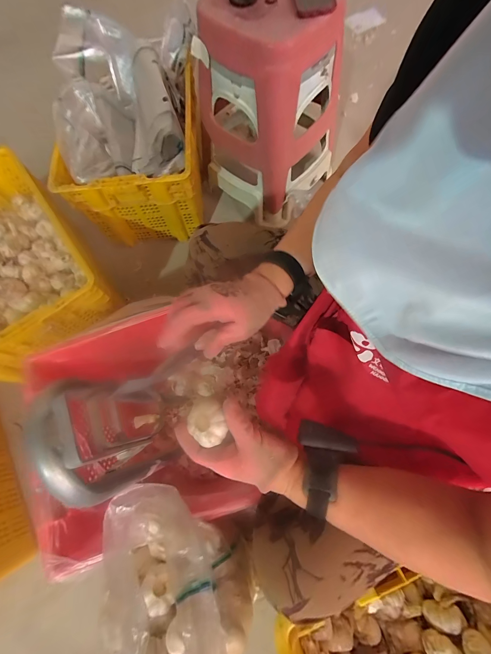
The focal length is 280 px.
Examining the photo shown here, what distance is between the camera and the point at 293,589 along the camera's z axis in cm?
29.5

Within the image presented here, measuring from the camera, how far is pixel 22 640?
2.146 ft

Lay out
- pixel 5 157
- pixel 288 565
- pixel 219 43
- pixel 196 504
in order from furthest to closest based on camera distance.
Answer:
pixel 5 157 → pixel 219 43 → pixel 196 504 → pixel 288 565

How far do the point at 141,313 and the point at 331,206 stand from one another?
471 mm

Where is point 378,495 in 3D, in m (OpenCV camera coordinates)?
(0.132, 0.168, 0.283)

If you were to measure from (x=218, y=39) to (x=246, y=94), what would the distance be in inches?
4.35

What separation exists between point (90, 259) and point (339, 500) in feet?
2.871

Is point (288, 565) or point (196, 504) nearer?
point (288, 565)

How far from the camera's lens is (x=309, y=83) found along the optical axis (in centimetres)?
64.5

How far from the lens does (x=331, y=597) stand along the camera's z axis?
29.0 centimetres

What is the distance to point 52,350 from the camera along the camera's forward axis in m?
0.591

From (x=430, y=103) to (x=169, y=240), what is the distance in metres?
0.873

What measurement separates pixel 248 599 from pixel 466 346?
0.484 metres

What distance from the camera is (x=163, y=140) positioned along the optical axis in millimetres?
688

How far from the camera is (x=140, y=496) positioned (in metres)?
0.361

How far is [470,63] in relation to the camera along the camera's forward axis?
143mm

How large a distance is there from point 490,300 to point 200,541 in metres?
0.500

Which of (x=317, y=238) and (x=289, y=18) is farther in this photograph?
(x=289, y=18)

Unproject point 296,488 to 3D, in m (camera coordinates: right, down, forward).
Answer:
(0.054, 0.174, 0.307)

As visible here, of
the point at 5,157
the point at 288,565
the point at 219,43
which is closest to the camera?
the point at 288,565

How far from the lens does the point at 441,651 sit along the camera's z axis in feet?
1.313

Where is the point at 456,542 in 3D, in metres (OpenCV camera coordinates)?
(0.177, 0.181, 0.239)
